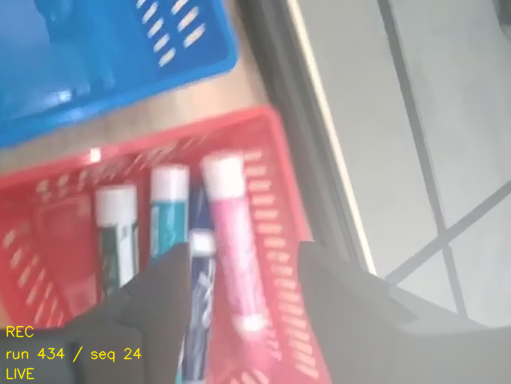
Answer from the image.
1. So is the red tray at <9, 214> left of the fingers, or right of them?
Left
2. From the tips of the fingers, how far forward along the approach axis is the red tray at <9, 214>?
0.016 m
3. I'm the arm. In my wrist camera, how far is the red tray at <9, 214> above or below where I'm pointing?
0.005 m up
